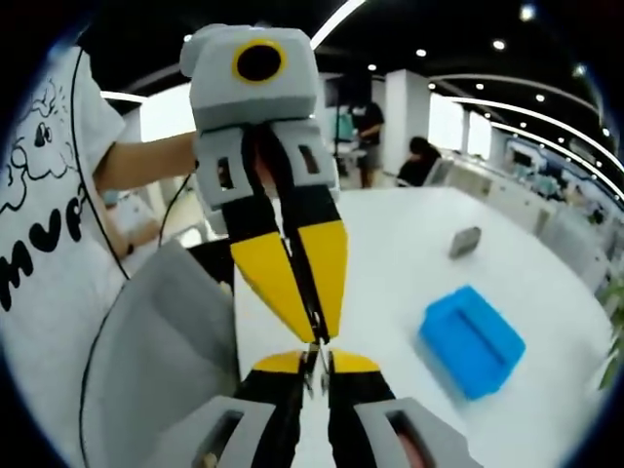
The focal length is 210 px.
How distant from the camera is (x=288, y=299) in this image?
92mm

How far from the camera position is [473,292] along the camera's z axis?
0.27 meters

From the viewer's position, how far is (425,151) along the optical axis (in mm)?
1365

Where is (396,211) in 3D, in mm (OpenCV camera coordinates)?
(284, -132, 671)

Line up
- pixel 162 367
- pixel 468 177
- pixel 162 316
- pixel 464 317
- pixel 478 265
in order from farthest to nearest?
pixel 468 177 → pixel 478 265 → pixel 464 317 → pixel 162 316 → pixel 162 367

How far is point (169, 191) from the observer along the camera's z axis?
317.0 cm

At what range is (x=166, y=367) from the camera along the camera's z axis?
16.0cm

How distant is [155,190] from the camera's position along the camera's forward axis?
8.550 feet

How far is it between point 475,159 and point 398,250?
5194 mm

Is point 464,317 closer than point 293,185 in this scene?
No

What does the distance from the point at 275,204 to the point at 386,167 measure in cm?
403.4

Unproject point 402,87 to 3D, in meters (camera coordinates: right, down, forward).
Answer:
(1.621, -2.997, 2.695)

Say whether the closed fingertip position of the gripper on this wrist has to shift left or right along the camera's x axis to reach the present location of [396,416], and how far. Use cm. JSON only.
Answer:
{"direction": "right", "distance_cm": 2.2}

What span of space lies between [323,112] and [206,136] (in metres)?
4.42

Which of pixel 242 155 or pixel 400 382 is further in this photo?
pixel 400 382

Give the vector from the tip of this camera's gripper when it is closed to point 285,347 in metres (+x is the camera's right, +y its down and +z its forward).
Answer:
(-0.046, 0.080, 0.148)

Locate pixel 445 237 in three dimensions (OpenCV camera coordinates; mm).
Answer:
(383, -34, 521)

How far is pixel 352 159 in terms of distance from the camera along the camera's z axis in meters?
2.26

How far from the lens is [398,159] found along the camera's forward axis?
3.61 m

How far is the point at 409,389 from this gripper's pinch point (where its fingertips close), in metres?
0.19

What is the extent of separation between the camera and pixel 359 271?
16.32 inches

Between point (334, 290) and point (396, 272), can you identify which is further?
point (396, 272)

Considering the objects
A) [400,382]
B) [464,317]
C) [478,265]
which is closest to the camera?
[400,382]

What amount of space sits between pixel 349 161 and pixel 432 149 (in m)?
1.07

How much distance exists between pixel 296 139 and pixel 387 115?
4.48 m

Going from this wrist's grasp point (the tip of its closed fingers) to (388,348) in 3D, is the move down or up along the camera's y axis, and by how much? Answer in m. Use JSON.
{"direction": "down", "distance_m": 0.083}

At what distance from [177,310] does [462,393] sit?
1.342 ft
